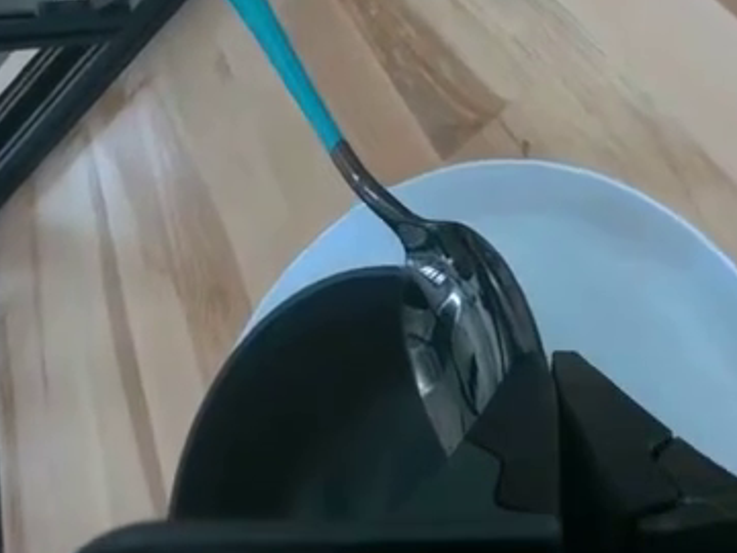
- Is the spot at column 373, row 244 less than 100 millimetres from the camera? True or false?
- False
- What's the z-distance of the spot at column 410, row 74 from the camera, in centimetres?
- 34.4 centimetres
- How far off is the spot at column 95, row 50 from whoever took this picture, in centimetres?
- 53.6 centimetres
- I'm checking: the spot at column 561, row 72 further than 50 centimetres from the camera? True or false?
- False
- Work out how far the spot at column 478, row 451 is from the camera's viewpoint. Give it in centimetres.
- 7.1 centimetres
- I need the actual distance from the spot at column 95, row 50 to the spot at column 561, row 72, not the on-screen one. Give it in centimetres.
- 39.0 centimetres
